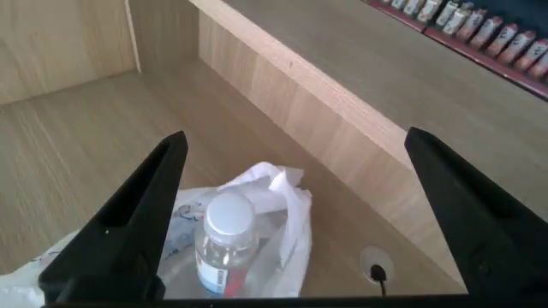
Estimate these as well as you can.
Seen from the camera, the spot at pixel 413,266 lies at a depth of 39.9 cm.
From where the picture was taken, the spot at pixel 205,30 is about 57.5 cm away.
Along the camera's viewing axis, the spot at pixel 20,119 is 43.9 cm out.
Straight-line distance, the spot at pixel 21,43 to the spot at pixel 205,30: 30.5 cm.
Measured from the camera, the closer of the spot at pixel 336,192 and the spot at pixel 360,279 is the spot at pixel 360,279.
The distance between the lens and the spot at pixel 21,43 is 42.2 cm.
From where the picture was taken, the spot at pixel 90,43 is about 48.4 cm away.
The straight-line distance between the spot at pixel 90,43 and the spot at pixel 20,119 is 17.0 cm.
